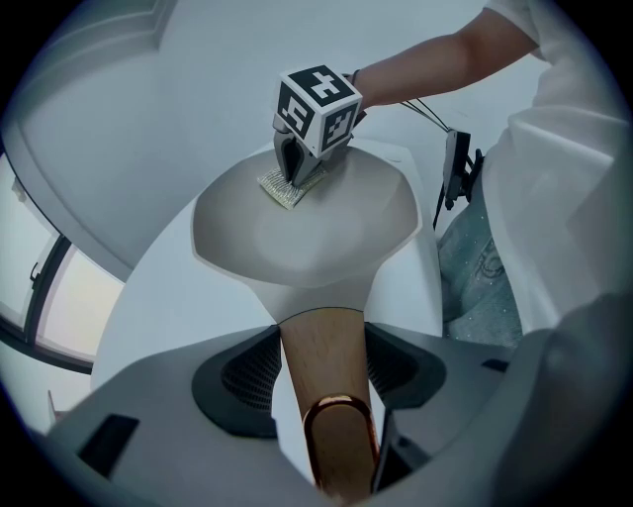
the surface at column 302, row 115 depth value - 5 inches
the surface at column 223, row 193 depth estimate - 9 inches
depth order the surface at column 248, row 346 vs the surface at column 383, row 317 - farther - The surface at column 383, row 317
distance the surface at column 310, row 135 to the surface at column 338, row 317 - 7 inches
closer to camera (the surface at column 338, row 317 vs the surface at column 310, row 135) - The surface at column 338, row 317
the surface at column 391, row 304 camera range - 7 inches
